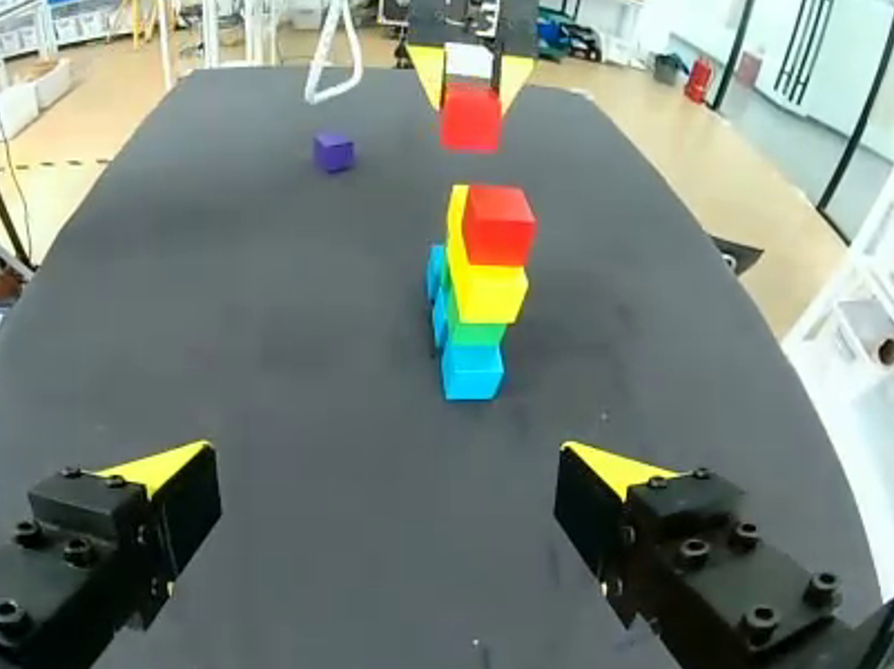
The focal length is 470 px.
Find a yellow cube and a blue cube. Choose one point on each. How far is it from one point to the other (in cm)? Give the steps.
Yellow cube: at (487, 291), depth ≈ 23.8 cm
Blue cube: at (471, 369), depth ≈ 26.8 cm
Gap in the image plane ≈ 4.6 cm
Depth gap = 26.8 - 23.8 = 3.0 cm
Total distance = √(gap in the image plane² + depth gap²) = √(4.6² + 3.0²) = 5.5 cm
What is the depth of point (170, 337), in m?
0.292
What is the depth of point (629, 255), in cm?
41.6
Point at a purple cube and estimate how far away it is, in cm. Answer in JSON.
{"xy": [333, 150], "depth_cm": 44.4}
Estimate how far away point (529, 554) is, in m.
0.215
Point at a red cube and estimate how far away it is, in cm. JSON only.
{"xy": [502, 224], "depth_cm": 22.5}
